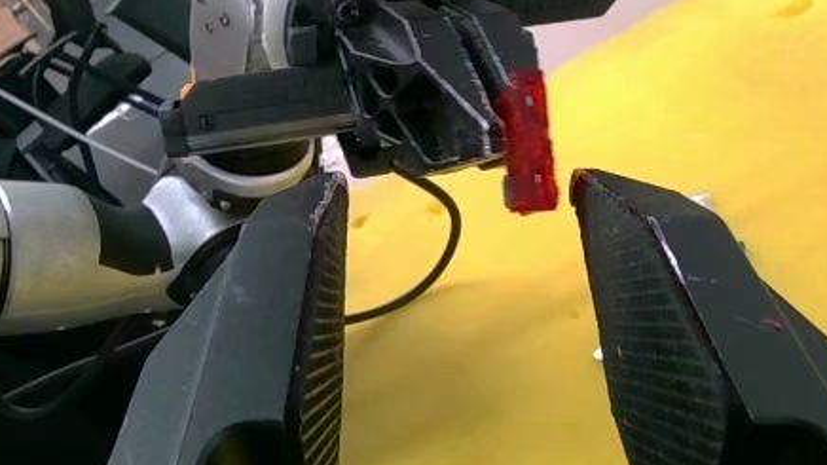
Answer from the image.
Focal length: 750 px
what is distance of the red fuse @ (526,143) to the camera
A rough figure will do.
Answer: Around 0.11 metres.
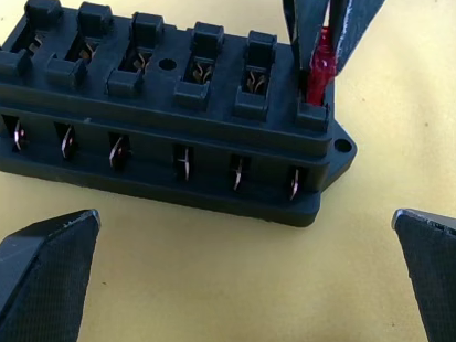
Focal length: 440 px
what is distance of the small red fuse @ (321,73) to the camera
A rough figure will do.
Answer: Around 0.10 metres.
